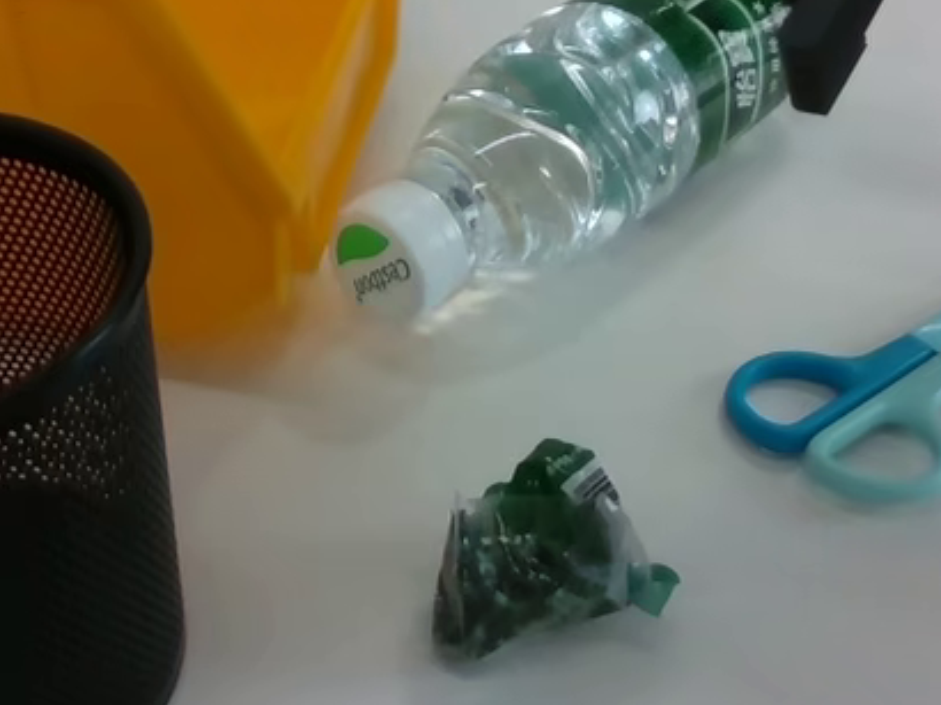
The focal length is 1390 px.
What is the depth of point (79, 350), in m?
0.203
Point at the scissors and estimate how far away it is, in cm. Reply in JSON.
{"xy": [898, 389], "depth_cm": 33.0}
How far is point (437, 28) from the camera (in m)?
0.481
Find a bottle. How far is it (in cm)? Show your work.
Location: (581, 122)
Endpoints: (512, 38), (628, 219)
Size in the image = √((628 - 512)² + (219 - 38)²) = 215 px
Real size ≈ 5.6 cm
Depth = focal length × real size / size in the image = 1390 × 5.6 / 215 = 36.2 cm
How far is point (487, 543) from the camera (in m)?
0.276
